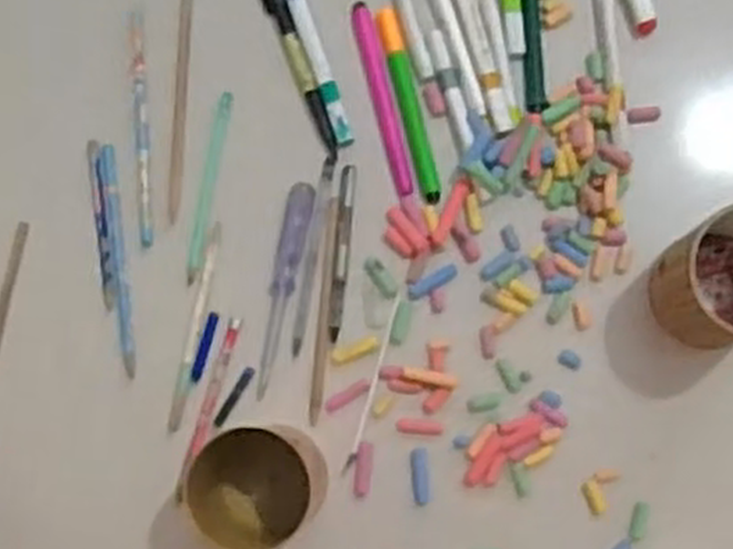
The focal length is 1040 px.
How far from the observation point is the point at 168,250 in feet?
2.415

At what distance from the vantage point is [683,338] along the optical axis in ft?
2.316

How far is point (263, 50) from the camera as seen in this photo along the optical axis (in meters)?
0.750

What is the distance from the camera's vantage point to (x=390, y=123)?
0.736 meters

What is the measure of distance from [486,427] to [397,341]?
0.085m

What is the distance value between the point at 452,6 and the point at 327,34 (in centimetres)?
9.0

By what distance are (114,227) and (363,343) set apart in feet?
0.647

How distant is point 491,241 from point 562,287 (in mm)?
58

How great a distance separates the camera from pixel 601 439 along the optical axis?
70.4 centimetres

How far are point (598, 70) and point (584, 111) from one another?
0.034 m

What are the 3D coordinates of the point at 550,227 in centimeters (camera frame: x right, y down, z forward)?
(12.7, -3.2, 72.3)

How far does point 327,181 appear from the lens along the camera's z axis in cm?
73.3

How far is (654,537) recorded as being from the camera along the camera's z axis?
2.297 feet

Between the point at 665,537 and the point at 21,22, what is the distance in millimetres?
591

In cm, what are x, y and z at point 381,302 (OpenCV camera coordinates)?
(1.0, 2.0, 72.3)

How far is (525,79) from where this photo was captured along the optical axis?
2.409 feet

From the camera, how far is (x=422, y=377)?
71.3 cm

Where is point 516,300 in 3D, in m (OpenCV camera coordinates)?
(0.103, 0.018, 0.719)
